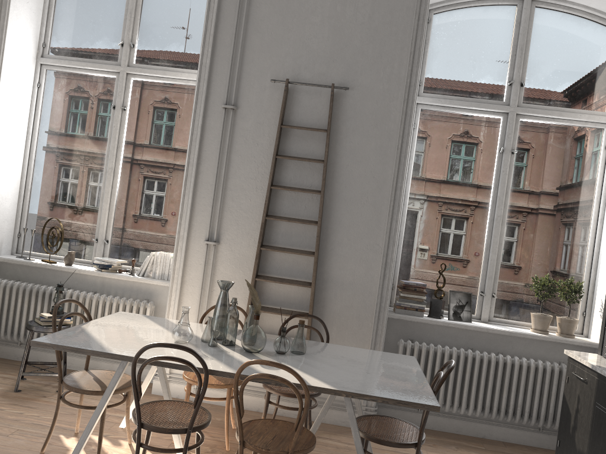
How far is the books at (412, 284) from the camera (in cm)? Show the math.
Opposite edges: (398, 282), (426, 285)
True size ~ 24.9 cm
Size in pixels = sqrt((426 - 398)**2 + (285 - 282)**2) = 28 px
Focal length ~ 520 px
Distance = focal length * true size / size in pixels = 520 * 24.9 / 28 = 462.4 cm
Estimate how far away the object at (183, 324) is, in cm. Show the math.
Opposite edges: (183, 306), (187, 342)
True size ~ 22.7 cm
Size in pixels = sqrt((187 - 183)**2 + (342 - 306)**2) = 36 px
Distance = focal length * true size / size in pixels = 520 * 22.7 / 36 = 327.9 cm
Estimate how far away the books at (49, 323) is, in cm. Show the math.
Opposite edges: (34, 320), (72, 322)
True size ~ 31.8 cm
Size in pixels = sqrt((72 - 34)**2 + (322 - 320)**2) = 38 px
Distance = focal length * true size / size in pixels = 520 * 31.8 / 38 = 435.2 cm
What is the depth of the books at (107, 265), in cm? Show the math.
Opposite edges: (93, 263), (122, 267)
True size ~ 27.3 cm
Size in pixels = sqrt((122 - 93)**2 + (267 - 263)**2) = 29 px
Distance = focal length * true size / size in pixels = 520 * 27.3 / 29 = 489.5 cm
